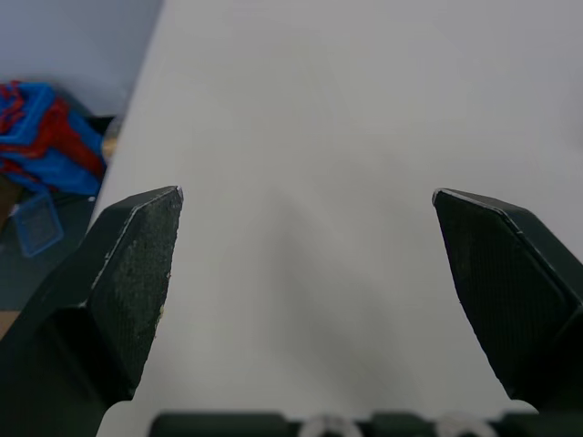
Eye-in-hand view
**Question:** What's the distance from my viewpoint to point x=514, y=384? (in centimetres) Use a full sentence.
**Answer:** The range from the camera to point x=514, y=384 is 6.6 cm.

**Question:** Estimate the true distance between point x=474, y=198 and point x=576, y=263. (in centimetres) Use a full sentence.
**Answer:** The 3D distance between point x=474, y=198 and point x=576, y=263 comes to 2.5 cm.

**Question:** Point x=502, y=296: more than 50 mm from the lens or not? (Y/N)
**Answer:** Y

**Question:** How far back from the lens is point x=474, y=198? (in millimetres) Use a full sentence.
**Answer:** The distance between the lens and point x=474, y=198 is 81 mm.

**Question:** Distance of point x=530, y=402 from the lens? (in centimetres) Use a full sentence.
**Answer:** The distance from the camera to point x=530, y=402 is 6.3 cm.

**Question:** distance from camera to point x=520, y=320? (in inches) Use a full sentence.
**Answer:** Seen from the camera, point x=520, y=320 lies at a depth of 2.5 in.

